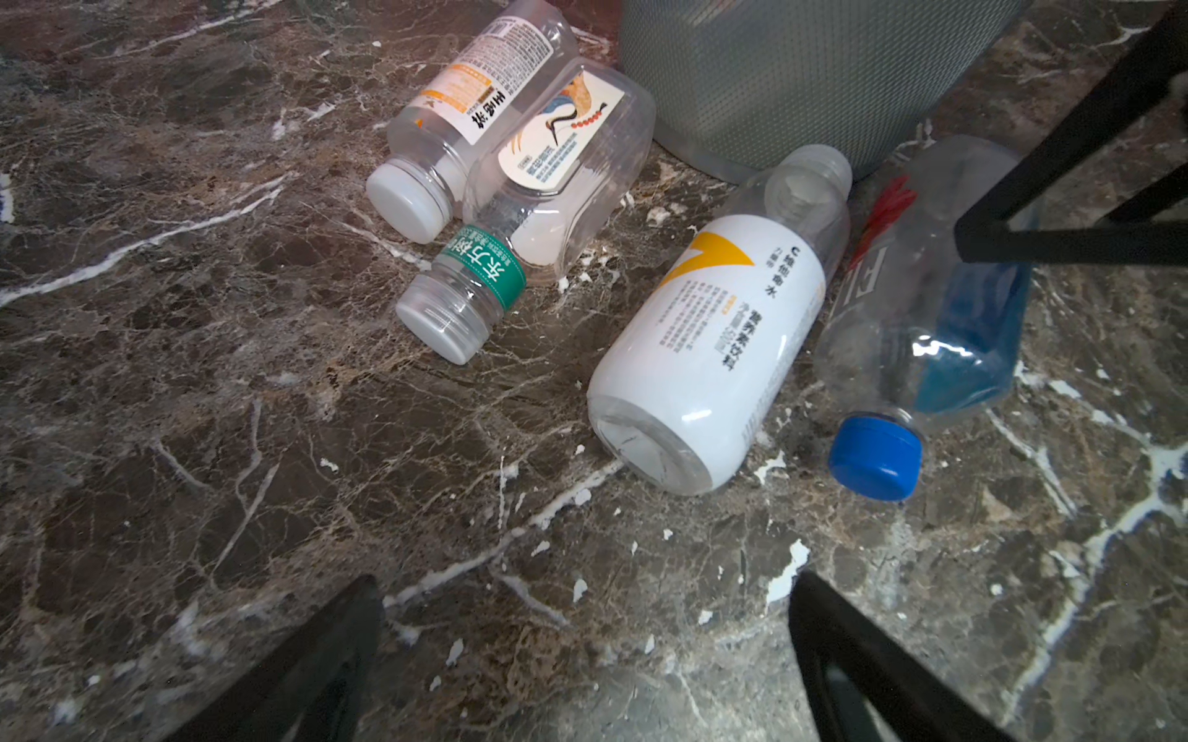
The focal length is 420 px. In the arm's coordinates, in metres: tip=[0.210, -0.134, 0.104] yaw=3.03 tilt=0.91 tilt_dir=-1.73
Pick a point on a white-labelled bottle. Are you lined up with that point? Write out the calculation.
White-labelled bottle: pixel (713, 341)
Spot straight below the gripper: (563, 586)
Offset right in the picture ≈ 0.051 m
Offset up in the picture ≈ 0.076 m
Picture right, in the arm's axes = (cos(yaw), sin(yaw)) = (cos(3.03), sin(3.03)) = (-0.994, 0.111)
Picture up, in the arm's axes = (-sin(yaw), cos(yaw)) = (-0.111, -0.994)
Move = offset right × picture right + offset up × picture up = 0.051 × (-0.994, 0.111) + 0.076 × (-0.111, -0.994) = (-0.059, -0.070) m
Target = tip + move = (0.210, -0.134) + (-0.059, -0.070) = (0.151, -0.204) m
Distance to move = √((-0.059)² + (-0.070)²) = 0.092 m
Lined up (within 0.02 m)? 0.092 ≥ 0.02, so no
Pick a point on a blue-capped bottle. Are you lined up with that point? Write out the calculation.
Blue-capped bottle: pixel (925, 322)
Spot straight below the gripper: (563, 586)
Offset right in the picture ≈ 0.147 m
Offset up in the picture ≈ 0.092 m
Picture right, in the arm's axes = (cos(yaw), sin(yaw)) = (cos(3.03), sin(3.03)) = (-0.994, 0.111)
Picture up, in the arm's axes = (-sin(yaw), cos(yaw)) = (-0.111, -0.994)
Move = offset right × picture right + offset up × picture up = 0.147 × (-0.994, 0.111) + 0.092 × (-0.111, -0.994) = (-0.156, -0.075) m
Target = tip + move = (0.210, -0.134) + (-0.156, -0.075) = (0.054, -0.209) m
Distance to move = √((-0.156)² + (-0.075)²) = 0.173 m
Lined up (within 0.02 m)? 0.173 ≥ 0.02, so no
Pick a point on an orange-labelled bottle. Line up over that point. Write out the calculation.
Orange-labelled bottle: pixel (463, 109)
Spot straight below the gripper: (563, 586)
Offset right in the picture ≈ -0.055 m
Offset up in the picture ≈ 0.201 m
Picture right, in the arm's axes = (cos(yaw), sin(yaw)) = (cos(3.03), sin(3.03)) = (-0.994, 0.111)
Picture up, in the arm's axes = (-sin(yaw), cos(yaw)) = (-0.111, -0.994)
Move = offset right × picture right + offset up × picture up = -0.055 × (-0.994, 0.111) + 0.201 × (-0.111, -0.994) = (0.032, -0.206) m
Target = tip + move = (0.210, -0.134) + (0.032, -0.206) = (0.242, -0.340) m
Distance to move = √(0.032² + (-0.206)²) = 0.208 m
Lined up before moving (within 0.02 m)? 0.208 ≥ 0.02, so no
